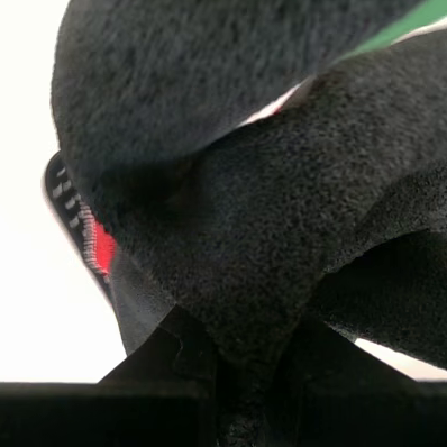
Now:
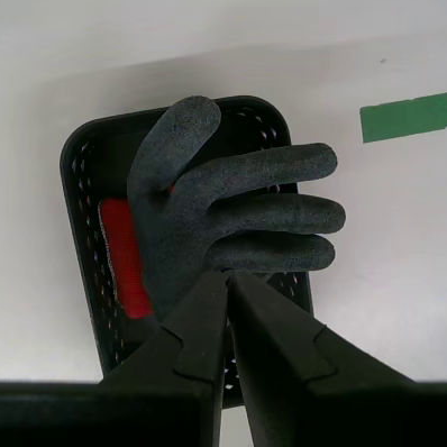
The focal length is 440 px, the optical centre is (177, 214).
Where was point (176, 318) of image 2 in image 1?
on the gripper
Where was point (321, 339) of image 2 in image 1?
on the gripper
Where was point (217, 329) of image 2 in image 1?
on the gripper
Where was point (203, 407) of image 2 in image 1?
on the gripper
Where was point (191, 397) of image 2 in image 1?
on the gripper
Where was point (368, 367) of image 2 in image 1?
on the gripper
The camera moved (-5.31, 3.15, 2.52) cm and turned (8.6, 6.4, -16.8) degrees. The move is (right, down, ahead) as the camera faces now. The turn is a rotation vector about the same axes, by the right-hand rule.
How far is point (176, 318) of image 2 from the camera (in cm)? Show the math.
Match in image 1: it moves with the camera, so can't triangulate
Depth ≈ 7.5 cm
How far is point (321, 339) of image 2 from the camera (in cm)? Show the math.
Match in image 1: it moves with the camera, so can't triangulate
Depth ≈ 6.7 cm
